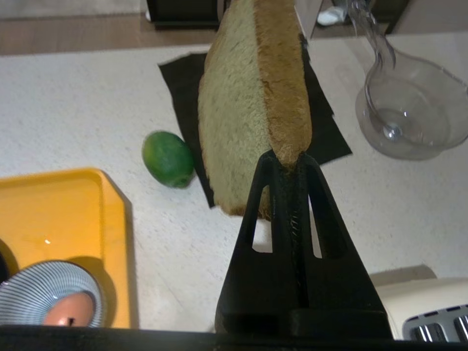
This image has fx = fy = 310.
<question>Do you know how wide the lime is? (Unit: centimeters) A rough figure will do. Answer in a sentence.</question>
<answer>I'd estimate 9 cm.</answer>
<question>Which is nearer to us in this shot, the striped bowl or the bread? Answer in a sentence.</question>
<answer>The bread is the nearer one.</answer>
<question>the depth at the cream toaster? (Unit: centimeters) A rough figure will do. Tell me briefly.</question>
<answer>Roughly 28 cm.</answer>
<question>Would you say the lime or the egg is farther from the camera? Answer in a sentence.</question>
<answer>My answer is the lime.</answer>
